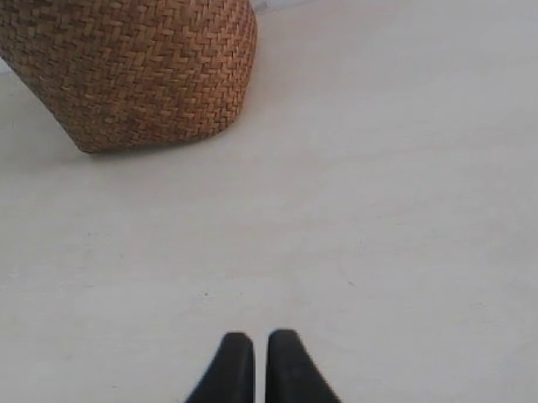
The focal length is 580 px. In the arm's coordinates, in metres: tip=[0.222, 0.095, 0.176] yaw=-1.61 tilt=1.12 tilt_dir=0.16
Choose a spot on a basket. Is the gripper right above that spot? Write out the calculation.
Basket: pixel (136, 49)
Spot straight below the gripper: below the picture
Gap right in the picture: about -0.127 m
Gap up in the picture: about 0.315 m
Picture right, in the arm's axes = (cos(yaw), sin(yaw)) = (cos(-1.61), sin(-1.61)) = (-0.039, -0.999)
Picture up, in the arm's axes = (-sin(yaw), cos(yaw)) = (0.999, -0.039)
Move = gap right * picture right + gap up * picture up = -0.127 * (-0.039, -0.999) + 0.315 * (0.999, -0.039) = (0.320, 0.115) m
Goal = tip + move = (0.222, 0.095) + (0.320, 0.115) = (0.542, 0.210) m
Length of the move = sqrt(0.320^2 + 0.115^2) = 0.340 m
Lined up (within 0.02 m)? 0.340 >= 0.02, so no
